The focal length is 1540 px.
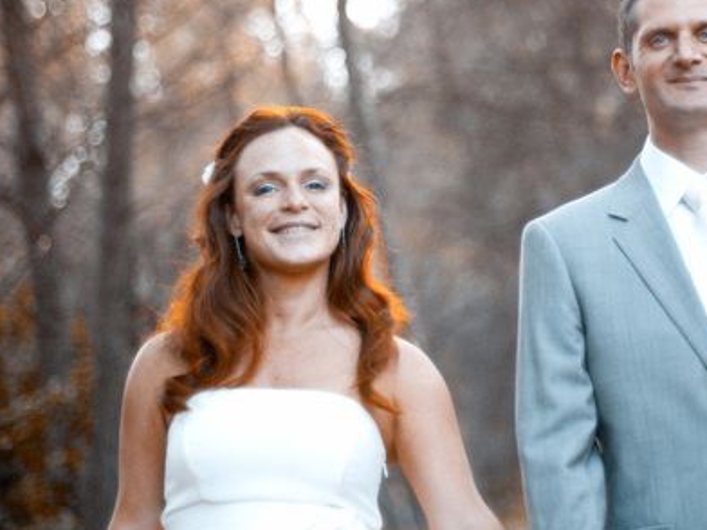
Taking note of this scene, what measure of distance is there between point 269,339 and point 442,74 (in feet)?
52.2

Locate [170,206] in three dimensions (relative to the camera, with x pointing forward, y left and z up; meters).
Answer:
(22.05, 2.57, 0.83)

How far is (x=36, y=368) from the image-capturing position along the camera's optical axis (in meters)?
14.2

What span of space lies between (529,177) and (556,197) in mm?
597

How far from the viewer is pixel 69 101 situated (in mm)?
19073

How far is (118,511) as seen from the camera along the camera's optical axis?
12.9 feet

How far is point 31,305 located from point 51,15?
303cm

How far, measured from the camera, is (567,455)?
303 cm

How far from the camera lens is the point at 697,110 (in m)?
3.34

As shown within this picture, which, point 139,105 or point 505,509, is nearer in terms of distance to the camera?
point 505,509

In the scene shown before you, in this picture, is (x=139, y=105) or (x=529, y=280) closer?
(x=529, y=280)

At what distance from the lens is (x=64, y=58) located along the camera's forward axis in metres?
17.2

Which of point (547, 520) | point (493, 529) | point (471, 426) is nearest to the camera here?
point (547, 520)

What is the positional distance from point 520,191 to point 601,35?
3.24m

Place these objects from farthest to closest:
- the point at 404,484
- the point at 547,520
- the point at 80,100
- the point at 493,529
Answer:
the point at 80,100 > the point at 404,484 > the point at 493,529 > the point at 547,520

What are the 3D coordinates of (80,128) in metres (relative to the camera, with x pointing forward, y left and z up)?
(19.35, 3.36, 1.69)

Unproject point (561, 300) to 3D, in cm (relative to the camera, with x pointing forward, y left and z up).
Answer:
(324, -44, -7)

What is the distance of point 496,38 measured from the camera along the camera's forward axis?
23.0m

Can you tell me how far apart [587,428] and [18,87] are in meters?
10.1

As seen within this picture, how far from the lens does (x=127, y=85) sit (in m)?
11.1

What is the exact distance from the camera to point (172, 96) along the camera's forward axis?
19610 millimetres

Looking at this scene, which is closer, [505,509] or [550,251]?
[550,251]

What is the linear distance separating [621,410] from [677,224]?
480mm
